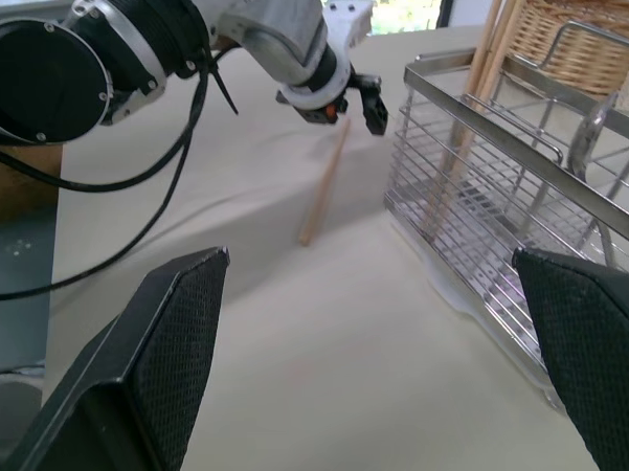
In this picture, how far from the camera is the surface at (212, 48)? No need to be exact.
roughly 28cm
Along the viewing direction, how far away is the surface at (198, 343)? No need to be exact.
roughly 8cm
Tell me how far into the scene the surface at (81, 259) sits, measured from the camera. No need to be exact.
roughly 33cm
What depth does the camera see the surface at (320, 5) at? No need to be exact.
roughly 31cm
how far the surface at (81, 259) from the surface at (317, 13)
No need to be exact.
roughly 27cm
